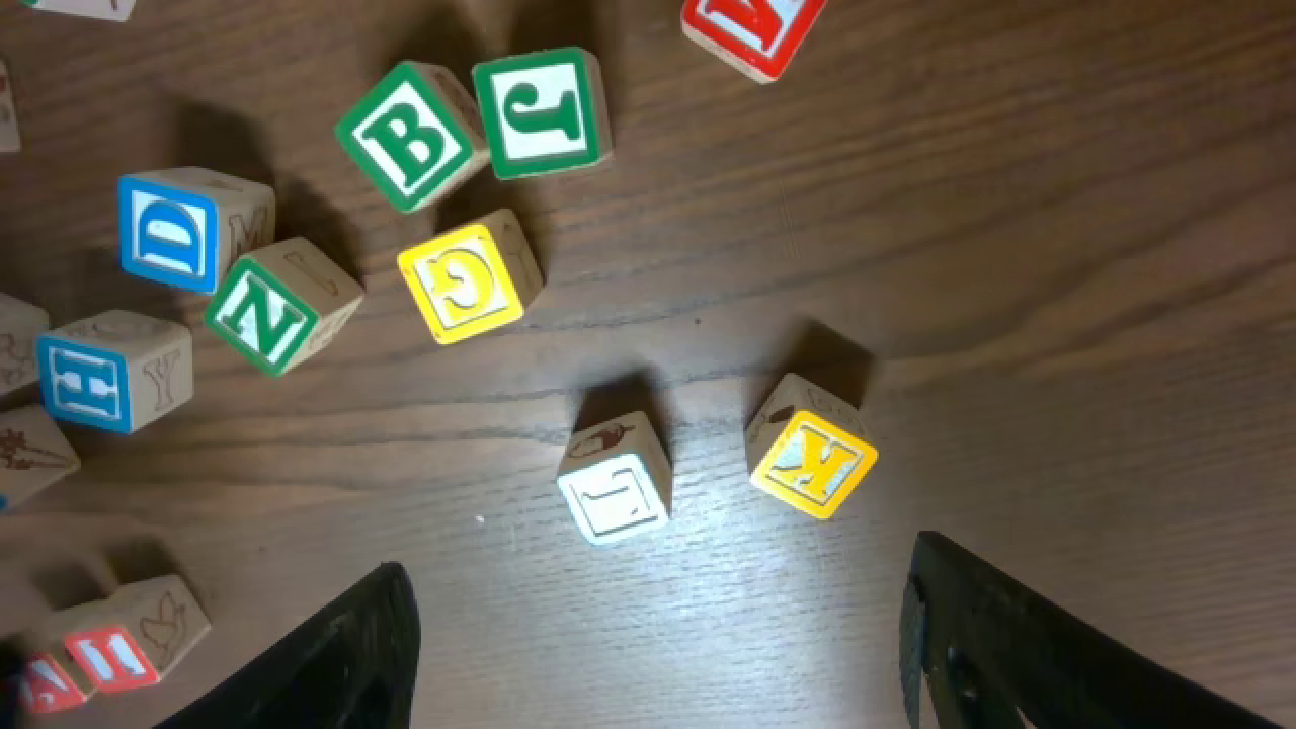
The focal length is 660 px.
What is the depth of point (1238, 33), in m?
0.183
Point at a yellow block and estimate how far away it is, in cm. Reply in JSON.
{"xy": [817, 464], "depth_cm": 20.5}
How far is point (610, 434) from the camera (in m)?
0.227
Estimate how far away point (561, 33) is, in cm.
19.5
